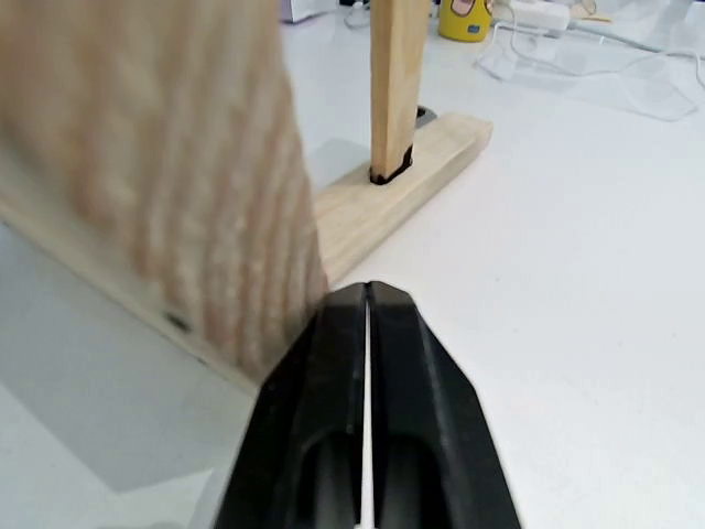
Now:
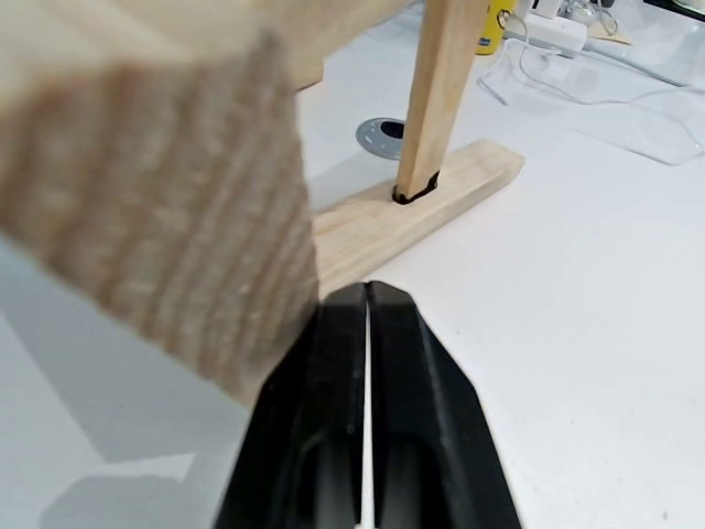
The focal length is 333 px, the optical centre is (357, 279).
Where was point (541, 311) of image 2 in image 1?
[568, 248]
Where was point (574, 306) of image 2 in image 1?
[598, 242]
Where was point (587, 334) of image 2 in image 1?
[614, 263]
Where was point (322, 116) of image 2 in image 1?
[336, 105]
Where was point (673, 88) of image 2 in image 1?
[654, 55]
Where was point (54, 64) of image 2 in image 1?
out of view
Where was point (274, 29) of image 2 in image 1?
out of view
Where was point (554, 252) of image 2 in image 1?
[572, 200]
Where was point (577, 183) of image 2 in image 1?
[582, 142]
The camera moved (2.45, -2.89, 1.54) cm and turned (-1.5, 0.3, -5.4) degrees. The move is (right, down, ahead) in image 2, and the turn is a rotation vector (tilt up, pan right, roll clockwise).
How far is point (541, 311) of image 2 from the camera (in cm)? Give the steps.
Match in image 1: (568, 248)
Lens distortion: small
With the camera's turn undone = (568, 248) rotated by (1.5, -0.3, 5.4) degrees = (568, 259)
Shift in y = 259 - 311 = -52 px
Pixels from centre = 259 - 279 = -20 px
Depth = (focal length * move down - pixels from centre * move ahead) / shift = (333 * (-2.89) - (-20) * 1.54) / (-52) = (-962.37 - (-30.8)) / (-52) = -931.57 / (-52) = 17.9 cm
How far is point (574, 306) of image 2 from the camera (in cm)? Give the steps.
Match in image 1: (598, 242)
Lens distortion: small
With the camera's turn undone = (598, 242) rotated by (1.5, -0.3, 5.4) degrees = (599, 256)
Shift in y = 256 - 306 = -50 px
Pixels from centre = 256 - 279 = -23 px
Depth = (focal length * move down - pixels from centre * move ahead) / shift = (333 * (-2.89) - (-23) * 1.54) / (-50) = (-962.37 - (-35.42)) / (-50) = -926.95 / (-50) = 18.5 cm
